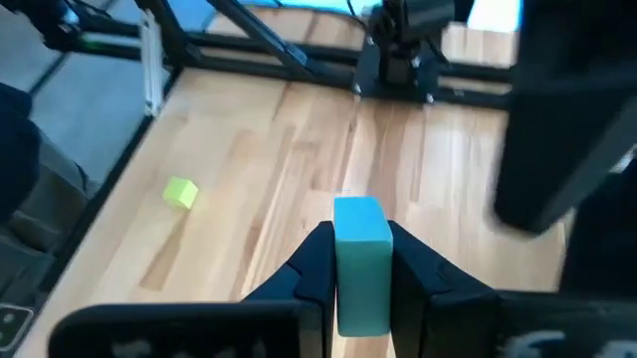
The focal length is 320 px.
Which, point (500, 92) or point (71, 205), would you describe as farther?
point (500, 92)

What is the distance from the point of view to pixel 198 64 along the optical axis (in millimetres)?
548

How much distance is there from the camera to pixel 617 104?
0.07 metres

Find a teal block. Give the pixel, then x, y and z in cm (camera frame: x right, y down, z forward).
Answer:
[360, 258], at (0.9, 2.0, 8.2)

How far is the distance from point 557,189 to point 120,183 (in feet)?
1.68

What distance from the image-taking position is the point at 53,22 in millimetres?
557

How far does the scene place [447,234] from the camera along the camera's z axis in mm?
396

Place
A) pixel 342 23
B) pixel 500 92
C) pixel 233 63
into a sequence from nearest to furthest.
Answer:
pixel 500 92, pixel 233 63, pixel 342 23

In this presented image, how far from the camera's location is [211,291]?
379 mm

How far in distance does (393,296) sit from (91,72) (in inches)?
88.73

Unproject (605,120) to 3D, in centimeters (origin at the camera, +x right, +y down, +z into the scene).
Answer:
(6.4, -1.3, 7.3)

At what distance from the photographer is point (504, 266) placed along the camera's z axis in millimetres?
374

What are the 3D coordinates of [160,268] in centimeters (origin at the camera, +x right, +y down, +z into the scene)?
(-20.2, 11.1, 39.5)

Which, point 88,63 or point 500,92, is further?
point 88,63

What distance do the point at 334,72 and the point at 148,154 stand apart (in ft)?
1.01

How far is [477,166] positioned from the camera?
17.21 inches

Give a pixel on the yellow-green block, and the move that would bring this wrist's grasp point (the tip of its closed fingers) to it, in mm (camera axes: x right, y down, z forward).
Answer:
(180, 192), offset (-198, -1, 309)

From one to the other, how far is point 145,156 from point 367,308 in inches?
19.05

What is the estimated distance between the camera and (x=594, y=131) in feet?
0.24
